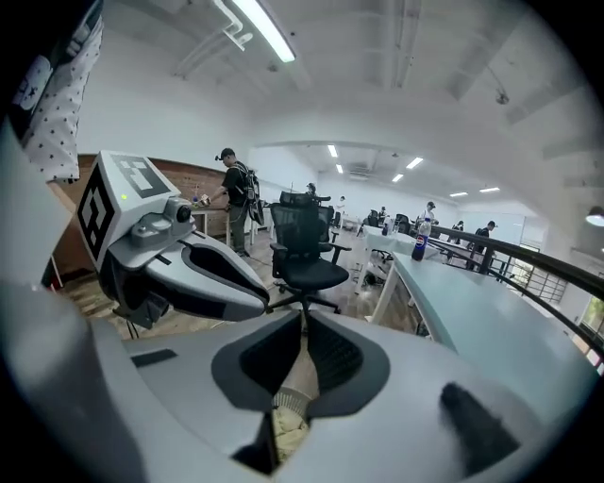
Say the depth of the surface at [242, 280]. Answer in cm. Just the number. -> 13.5
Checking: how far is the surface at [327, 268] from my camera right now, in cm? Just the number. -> 120.6
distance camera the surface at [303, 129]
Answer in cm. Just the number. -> 224.3
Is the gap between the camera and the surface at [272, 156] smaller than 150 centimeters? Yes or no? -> No
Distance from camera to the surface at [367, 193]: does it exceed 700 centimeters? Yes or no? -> No
